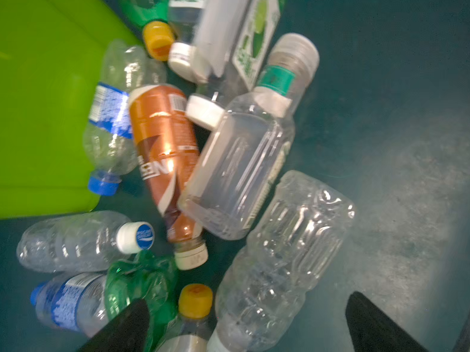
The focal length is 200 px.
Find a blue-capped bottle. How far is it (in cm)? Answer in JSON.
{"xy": [130, 71], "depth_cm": 19.4}
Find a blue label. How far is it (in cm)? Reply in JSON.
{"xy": [108, 112], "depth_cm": 19.8}
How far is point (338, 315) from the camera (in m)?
0.175
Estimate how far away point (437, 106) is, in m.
0.161
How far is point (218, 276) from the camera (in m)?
0.212
